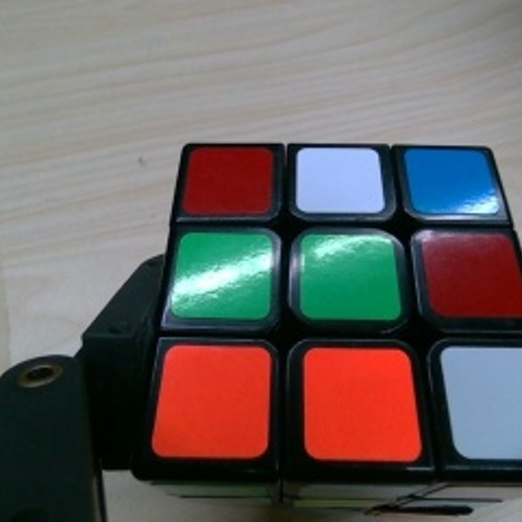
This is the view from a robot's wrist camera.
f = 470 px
Set the gripper width for the cube: how wide is it in inches? Return JSON.
=> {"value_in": 0.6}
